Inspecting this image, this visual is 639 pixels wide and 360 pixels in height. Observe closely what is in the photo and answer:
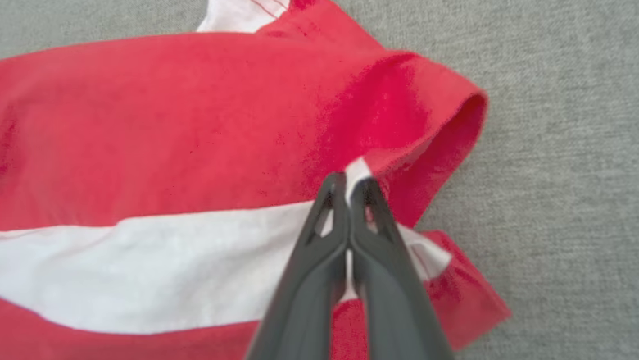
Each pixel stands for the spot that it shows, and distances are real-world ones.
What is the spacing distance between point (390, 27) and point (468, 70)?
3.5 centimetres

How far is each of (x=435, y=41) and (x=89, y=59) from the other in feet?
0.449

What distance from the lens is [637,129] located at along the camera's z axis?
11.1 cm

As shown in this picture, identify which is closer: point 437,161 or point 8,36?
point 437,161

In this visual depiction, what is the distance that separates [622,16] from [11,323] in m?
0.250

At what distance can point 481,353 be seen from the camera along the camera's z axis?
0.121 meters

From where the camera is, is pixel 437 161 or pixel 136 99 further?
pixel 136 99

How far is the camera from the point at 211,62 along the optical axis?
0.138 m

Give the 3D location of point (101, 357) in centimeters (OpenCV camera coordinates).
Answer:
(-8.0, 6.5, 15.5)

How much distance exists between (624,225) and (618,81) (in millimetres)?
43

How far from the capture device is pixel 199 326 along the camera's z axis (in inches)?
5.38

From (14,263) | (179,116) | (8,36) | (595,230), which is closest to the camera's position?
(595,230)

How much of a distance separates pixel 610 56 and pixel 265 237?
0.120m

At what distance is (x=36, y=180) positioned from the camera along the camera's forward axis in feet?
0.577

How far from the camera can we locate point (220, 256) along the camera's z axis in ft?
0.428

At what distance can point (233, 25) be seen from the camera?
16.4cm

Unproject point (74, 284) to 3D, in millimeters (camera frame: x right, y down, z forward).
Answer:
(-93, 40, 158)

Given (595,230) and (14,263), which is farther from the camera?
(14,263)

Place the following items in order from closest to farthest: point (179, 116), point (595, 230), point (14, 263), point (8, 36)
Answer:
point (595, 230) < point (179, 116) < point (14, 263) < point (8, 36)

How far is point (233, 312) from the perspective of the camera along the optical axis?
13.2 cm

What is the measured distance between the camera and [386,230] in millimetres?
84

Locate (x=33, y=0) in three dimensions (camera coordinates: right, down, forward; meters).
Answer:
(-0.198, -0.125, 0.273)

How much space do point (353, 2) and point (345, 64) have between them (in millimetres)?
52
